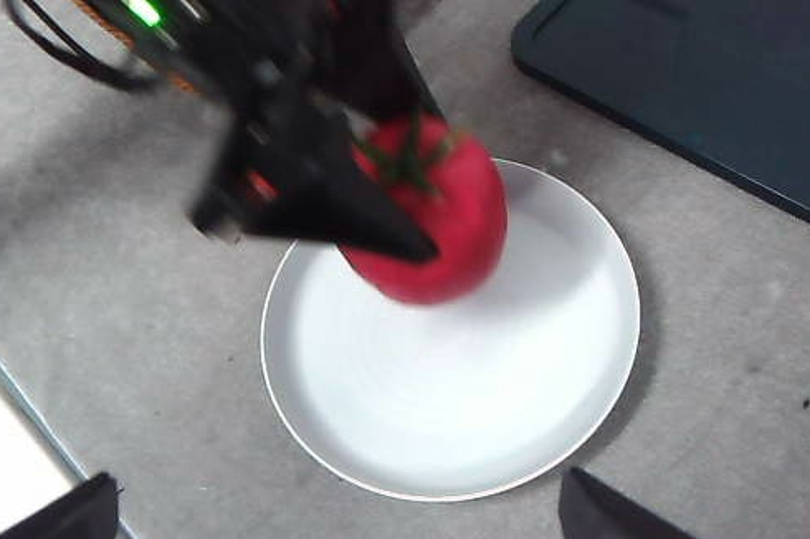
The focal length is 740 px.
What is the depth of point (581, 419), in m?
0.333
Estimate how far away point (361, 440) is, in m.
0.364
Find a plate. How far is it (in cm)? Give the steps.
Location: (491, 384)
Opposite edges: (282, 418), (634, 270)
Size in the image = sqrt((634 - 282)^2 + (418 - 270)^2) = 382 px
True size: about 18.2 cm
Distance from the camera = focal length * true size / size in the image = 740 * 18.2 / 382 = 35.3 cm
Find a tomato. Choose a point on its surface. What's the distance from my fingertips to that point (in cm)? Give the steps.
Where the fingertips would meet: at (344, 494), depth: about 12.3 cm
Tomato: at (445, 217), depth: about 30.2 cm
Forward = object depth - fingertip depth = 30.2 - 12.3 = 17.9 cm
Right of the fingertips: about 4.2 cm
Down from the fingertips: about -6.9 cm
Distance = sqrt(forward^2 + right^2 + down^2) = sqrt(17.9^2 + 4.2^2 + (-6.9)^2) = 19.6 cm
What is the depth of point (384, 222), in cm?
27.7
